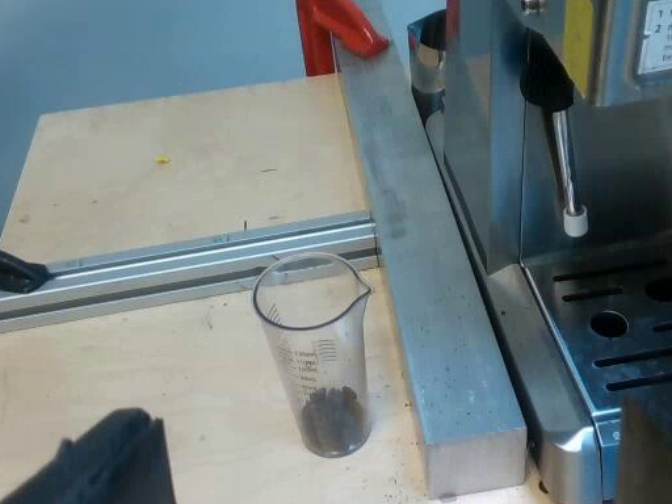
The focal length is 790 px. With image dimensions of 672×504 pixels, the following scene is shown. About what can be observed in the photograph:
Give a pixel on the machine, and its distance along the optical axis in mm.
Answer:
(625, 120), 407 mm

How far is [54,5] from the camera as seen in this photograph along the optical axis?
119.1 centimetres

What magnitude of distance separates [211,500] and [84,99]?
99.6 centimetres

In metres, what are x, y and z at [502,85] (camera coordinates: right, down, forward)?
(0.082, -0.081, 0.392)

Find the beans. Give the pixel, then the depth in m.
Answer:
(332,418), 0.415 m

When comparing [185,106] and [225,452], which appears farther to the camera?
[185,106]

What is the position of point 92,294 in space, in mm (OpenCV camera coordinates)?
(-161, 29, 537)

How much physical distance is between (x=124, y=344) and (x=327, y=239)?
14.9 cm

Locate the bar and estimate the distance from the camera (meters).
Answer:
[427, 277], 0.464 meters

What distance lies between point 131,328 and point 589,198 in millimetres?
302

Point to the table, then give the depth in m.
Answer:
(139,172), 0.662 m

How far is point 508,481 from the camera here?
0.41 meters

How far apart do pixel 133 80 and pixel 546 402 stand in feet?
3.42

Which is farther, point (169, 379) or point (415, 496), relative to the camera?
point (169, 379)

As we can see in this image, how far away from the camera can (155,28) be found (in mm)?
1226

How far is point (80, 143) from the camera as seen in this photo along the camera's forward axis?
704 millimetres

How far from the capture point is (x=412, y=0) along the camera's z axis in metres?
1.24

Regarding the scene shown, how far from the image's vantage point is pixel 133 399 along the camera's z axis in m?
0.49

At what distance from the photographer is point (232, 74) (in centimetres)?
128.9

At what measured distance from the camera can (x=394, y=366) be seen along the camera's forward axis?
1.581 ft

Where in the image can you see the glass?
[316, 356]
